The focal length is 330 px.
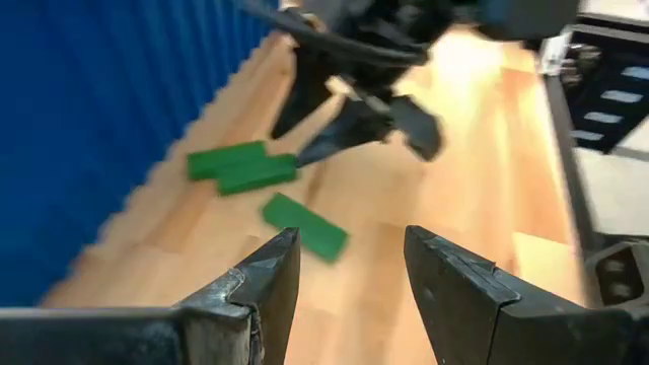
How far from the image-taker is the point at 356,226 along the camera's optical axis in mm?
284

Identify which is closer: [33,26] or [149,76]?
[33,26]

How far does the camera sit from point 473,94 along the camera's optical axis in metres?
0.41

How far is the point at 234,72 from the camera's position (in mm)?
397

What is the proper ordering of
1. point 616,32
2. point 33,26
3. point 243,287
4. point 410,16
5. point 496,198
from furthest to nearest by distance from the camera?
point 616,32
point 496,198
point 410,16
point 33,26
point 243,287

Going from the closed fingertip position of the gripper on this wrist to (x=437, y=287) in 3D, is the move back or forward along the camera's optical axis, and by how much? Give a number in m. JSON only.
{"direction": "back", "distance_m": 0.027}

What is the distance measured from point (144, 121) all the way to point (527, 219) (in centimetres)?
34.5

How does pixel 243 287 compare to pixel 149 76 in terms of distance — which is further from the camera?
pixel 149 76

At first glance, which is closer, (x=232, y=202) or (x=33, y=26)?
(x=33, y=26)

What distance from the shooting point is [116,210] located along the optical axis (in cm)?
27.4

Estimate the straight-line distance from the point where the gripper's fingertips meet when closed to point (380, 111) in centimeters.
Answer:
13.9

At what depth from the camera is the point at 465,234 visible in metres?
0.28

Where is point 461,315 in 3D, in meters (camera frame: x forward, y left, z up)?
(0.071, -0.030, -0.029)

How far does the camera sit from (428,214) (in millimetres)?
295

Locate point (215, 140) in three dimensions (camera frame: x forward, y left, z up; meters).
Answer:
(0.336, 0.114, 0.046)

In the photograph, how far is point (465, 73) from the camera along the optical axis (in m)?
0.44

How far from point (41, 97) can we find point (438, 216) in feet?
0.95

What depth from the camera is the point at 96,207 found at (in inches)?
9.89

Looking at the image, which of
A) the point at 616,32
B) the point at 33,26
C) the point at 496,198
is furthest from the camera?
the point at 616,32

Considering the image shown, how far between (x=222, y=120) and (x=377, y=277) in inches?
9.08

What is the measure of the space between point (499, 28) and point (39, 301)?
13.71 inches

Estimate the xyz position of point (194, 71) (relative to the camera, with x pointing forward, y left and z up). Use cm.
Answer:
(30.2, 12.3, 10.6)

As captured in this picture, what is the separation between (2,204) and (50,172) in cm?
2.9

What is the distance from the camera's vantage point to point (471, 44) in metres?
0.48

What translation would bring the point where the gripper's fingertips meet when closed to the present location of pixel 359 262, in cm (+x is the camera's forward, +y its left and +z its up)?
(15.4, -1.6, -4.2)

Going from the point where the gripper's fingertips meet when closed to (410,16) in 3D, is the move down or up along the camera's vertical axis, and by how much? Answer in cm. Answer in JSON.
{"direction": "up", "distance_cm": 13.5}

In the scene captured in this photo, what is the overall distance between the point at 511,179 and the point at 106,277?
1.200 feet
